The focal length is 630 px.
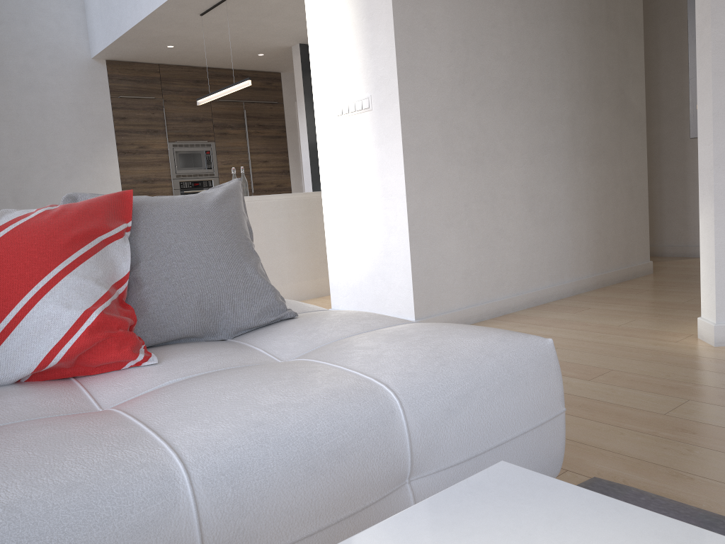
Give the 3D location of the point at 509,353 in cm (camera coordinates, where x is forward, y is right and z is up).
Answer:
(137, 32, -18)

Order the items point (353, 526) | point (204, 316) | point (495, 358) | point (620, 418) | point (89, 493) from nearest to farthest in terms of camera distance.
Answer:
point (89, 493) < point (353, 526) < point (495, 358) < point (204, 316) < point (620, 418)

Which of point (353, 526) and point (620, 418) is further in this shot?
point (620, 418)

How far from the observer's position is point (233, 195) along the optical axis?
1832mm

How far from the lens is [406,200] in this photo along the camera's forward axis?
10.7 ft

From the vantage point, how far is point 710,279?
109 inches

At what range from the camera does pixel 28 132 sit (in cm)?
644

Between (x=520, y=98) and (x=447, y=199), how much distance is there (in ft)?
2.94

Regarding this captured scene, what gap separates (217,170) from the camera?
25.5 ft

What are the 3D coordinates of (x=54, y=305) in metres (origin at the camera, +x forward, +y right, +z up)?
(1.33, -0.65, -0.07)

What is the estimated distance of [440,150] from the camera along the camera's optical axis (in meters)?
3.41

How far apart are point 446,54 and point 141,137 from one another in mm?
4801

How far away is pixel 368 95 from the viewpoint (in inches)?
133

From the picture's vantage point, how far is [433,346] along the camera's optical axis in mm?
1367

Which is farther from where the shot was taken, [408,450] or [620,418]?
[620,418]

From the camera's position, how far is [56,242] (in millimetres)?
1392

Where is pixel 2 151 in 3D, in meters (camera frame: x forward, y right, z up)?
(6.29, -3.61, 1.21)

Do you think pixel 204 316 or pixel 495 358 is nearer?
pixel 495 358

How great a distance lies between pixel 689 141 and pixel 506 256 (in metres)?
2.89

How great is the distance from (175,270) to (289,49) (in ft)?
19.9

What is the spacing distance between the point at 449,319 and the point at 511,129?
1.23m

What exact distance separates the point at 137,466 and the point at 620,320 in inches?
119

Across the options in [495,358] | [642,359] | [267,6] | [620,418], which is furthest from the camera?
[267,6]
